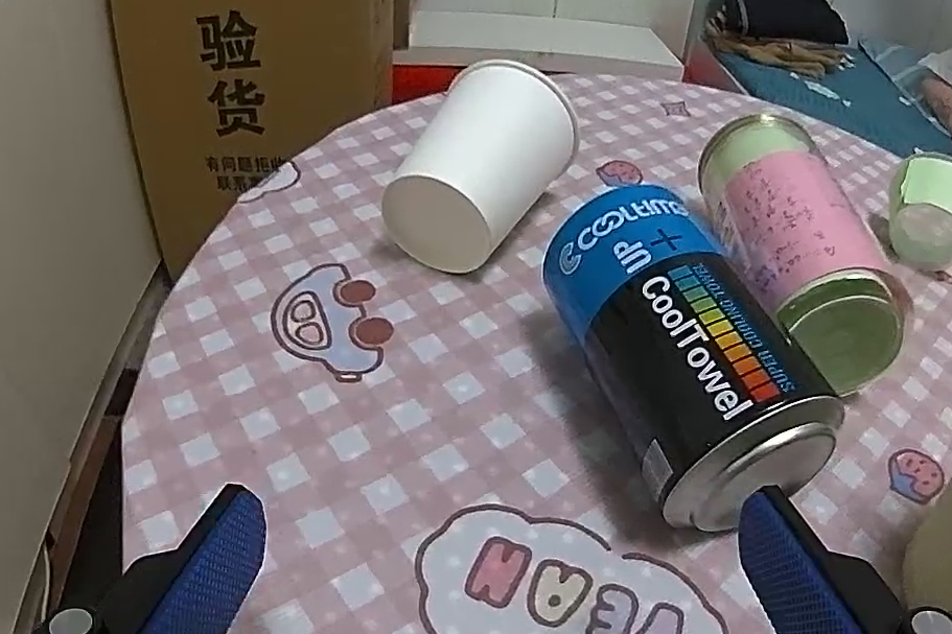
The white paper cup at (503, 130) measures 56 mm across.
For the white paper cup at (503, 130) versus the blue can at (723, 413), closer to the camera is the blue can.
